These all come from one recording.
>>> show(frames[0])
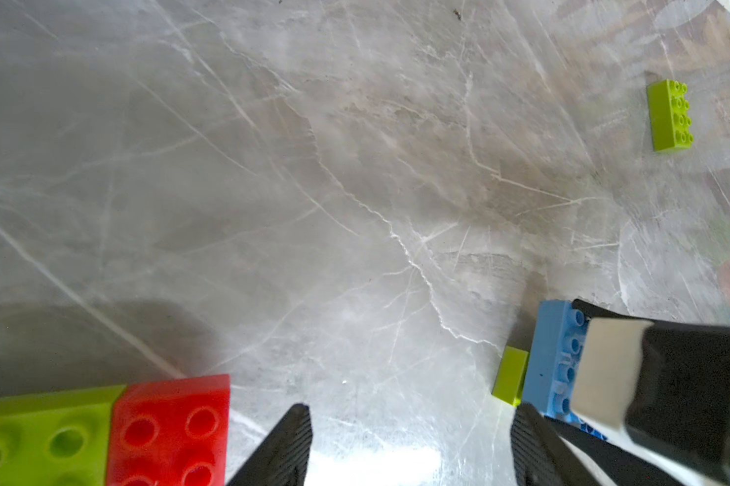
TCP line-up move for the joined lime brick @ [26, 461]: Left 10.4 cm; down 0.3 cm.
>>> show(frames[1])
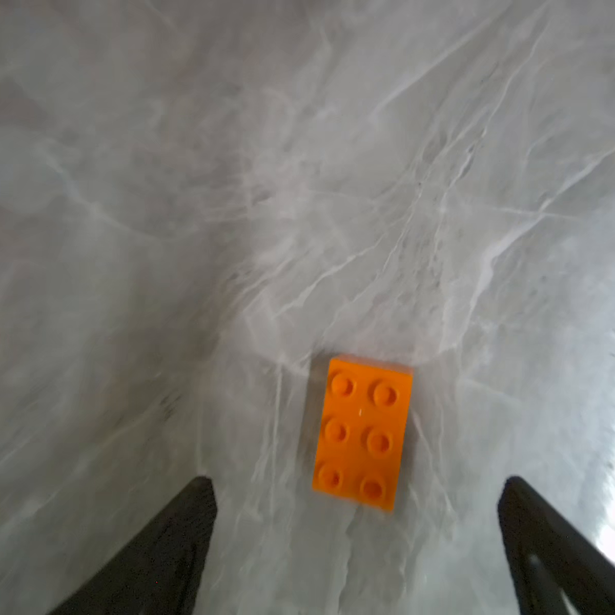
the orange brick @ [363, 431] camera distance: 12.9 cm.
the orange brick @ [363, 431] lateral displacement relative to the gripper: Right 0.3 cm.
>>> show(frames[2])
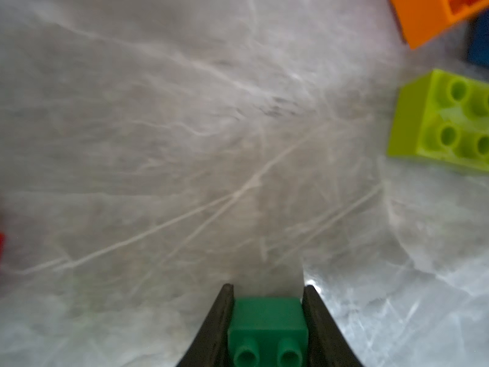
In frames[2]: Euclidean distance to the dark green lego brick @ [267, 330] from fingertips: 1.9 cm.
